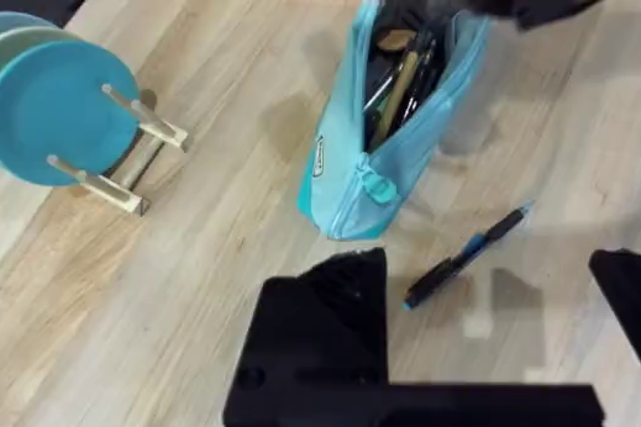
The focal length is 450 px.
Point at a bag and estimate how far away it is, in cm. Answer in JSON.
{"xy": [357, 185], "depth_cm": 30.7}
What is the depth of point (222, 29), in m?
0.43
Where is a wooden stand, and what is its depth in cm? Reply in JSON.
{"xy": [167, 135], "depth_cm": 38.9}
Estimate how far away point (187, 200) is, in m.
0.40
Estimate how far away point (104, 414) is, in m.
0.36
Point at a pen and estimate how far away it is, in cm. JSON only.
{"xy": [447, 269], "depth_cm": 38.1}
